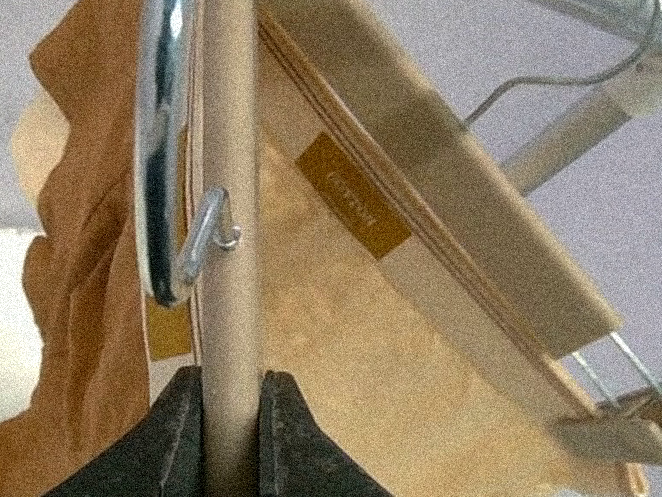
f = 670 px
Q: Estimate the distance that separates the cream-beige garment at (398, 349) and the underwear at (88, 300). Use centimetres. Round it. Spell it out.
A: fourteen centimetres
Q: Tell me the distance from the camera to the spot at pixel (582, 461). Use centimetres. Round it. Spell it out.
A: thirty centimetres
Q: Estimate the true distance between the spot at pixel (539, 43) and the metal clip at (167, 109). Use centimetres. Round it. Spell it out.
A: fifty-five centimetres
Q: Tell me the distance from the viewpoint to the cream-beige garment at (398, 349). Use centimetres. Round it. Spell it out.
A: thirty centimetres
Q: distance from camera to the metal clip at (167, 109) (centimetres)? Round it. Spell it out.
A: nine centimetres
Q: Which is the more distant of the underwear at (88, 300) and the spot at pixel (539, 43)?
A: the spot at pixel (539, 43)
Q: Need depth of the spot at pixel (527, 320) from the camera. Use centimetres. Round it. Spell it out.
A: twenty-seven centimetres
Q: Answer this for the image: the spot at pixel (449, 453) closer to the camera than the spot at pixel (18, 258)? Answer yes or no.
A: yes
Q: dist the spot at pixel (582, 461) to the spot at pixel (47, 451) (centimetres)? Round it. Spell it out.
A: twenty-two centimetres
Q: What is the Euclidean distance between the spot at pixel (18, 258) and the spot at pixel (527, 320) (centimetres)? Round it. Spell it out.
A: forty-three centimetres
